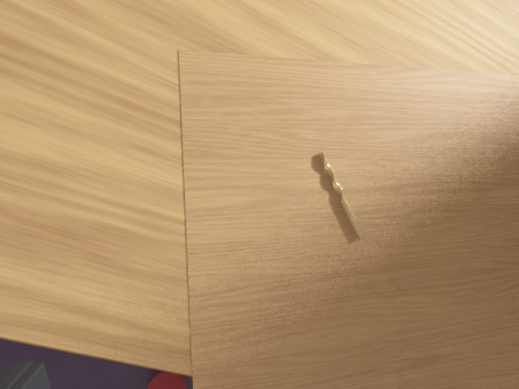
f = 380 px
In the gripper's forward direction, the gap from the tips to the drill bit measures 9 inches.
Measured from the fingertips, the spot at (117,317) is 9 inches away.
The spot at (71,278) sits 10 inches from the camera.
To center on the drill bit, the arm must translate right.
